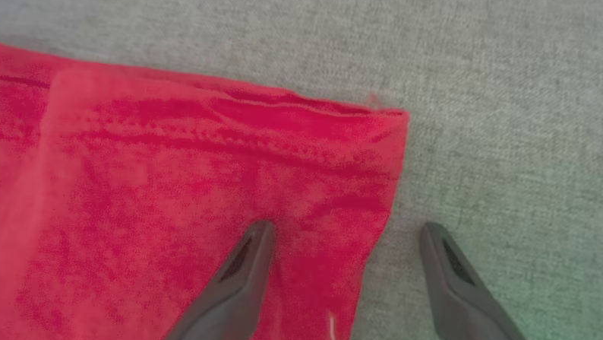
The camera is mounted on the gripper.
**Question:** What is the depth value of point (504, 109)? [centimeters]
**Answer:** 12.0 centimetres

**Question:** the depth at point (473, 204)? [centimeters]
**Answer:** 11.6 centimetres

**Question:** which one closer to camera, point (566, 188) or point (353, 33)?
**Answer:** point (566, 188)

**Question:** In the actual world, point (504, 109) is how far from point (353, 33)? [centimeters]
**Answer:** 5.8 centimetres

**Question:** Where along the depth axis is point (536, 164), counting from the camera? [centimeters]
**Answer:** 11.3 centimetres

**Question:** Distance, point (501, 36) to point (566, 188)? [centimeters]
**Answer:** 5.6 centimetres

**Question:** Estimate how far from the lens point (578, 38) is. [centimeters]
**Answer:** 11.8 centimetres

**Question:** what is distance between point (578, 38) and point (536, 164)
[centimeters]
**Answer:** 4.8 centimetres

